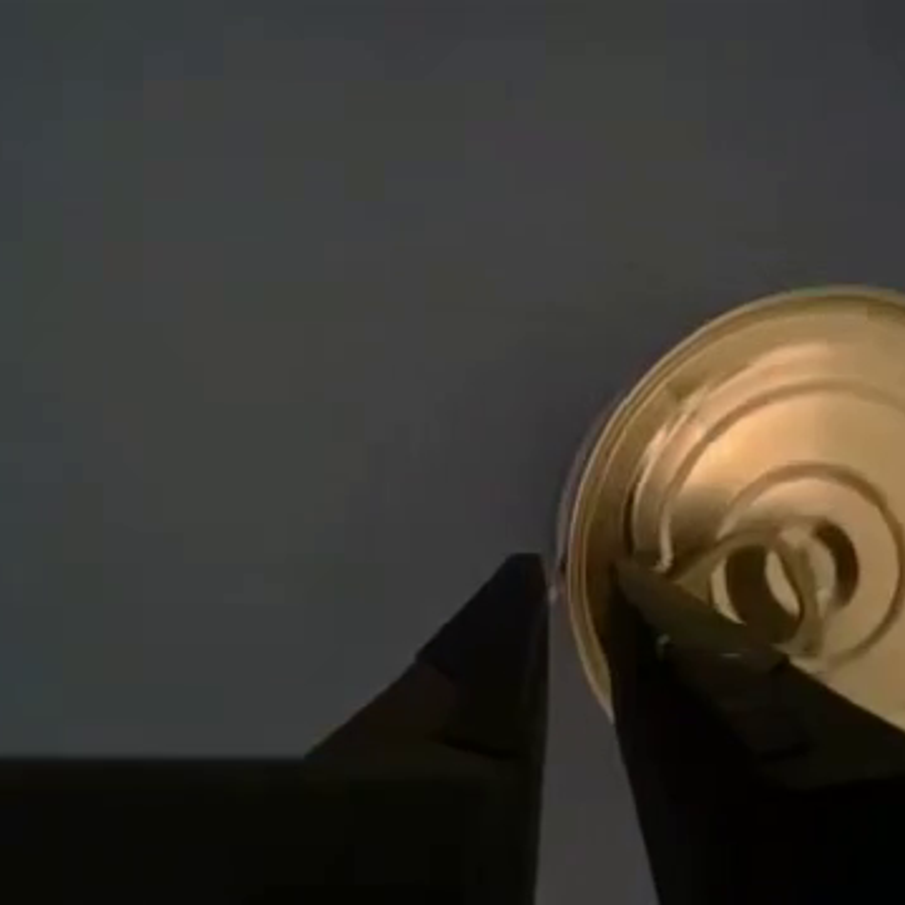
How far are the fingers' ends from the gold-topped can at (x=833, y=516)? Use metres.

0.04 m.

